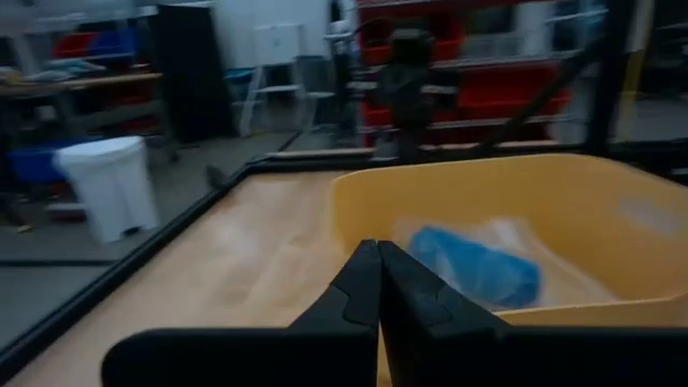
Input: If you measured from the camera, would the spot at (363, 88) or the spot at (242, 292) be closer?
Output: Between the spot at (363, 88) and the spot at (242, 292), the one more in the foreground is the spot at (242, 292).
Input: If you measured from the camera, would the spot at (541, 197) or the spot at (452, 19) be closer?
Output: Between the spot at (541, 197) and the spot at (452, 19), the one more in the foreground is the spot at (541, 197).
Input: If you measured from the camera, would the spot at (110, 320) or the spot at (139, 282) be closer?
Output: Between the spot at (110, 320) and the spot at (139, 282), the one more in the foreground is the spot at (110, 320).
Input: What's the z-distance of the spot at (181, 67) from the camera in inches?
Output: The distance from the camera to the spot at (181, 67) is 161.8 inches.
Input: Calculate the distance from the spot at (541, 197) to the spot at (110, 320). Give it in inches.
Output: The straight-line distance between the spot at (541, 197) and the spot at (110, 320) is 18.6 inches.
Input: How far is it from the spot at (181, 67) over to the spot at (139, 282) in inches?
Output: As the crow flies, the spot at (181, 67) to the spot at (139, 282) is 172.5 inches.
